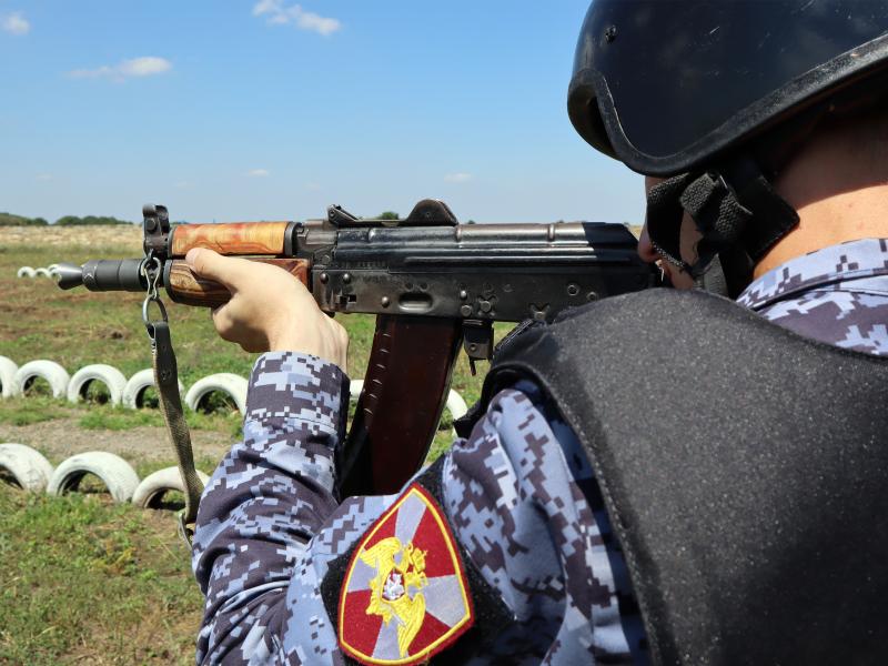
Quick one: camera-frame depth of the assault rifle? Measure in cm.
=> Close to 99.6 centimeters.
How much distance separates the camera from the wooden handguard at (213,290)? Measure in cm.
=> Roughly 100.0 centimeters.
